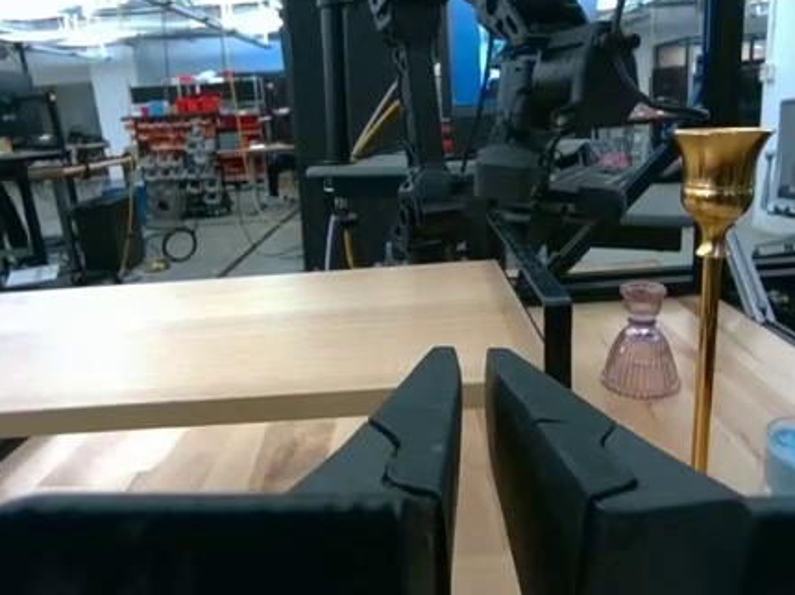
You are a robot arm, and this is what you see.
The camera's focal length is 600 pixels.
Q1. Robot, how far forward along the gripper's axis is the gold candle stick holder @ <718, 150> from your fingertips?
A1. 5.6 in

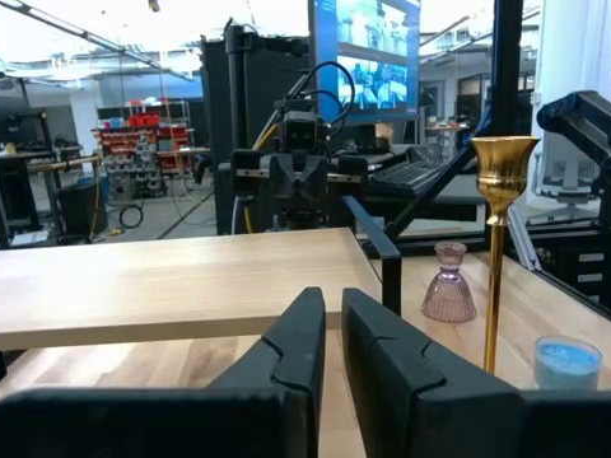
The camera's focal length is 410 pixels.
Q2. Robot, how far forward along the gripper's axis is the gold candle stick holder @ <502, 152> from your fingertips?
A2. 5.6 in

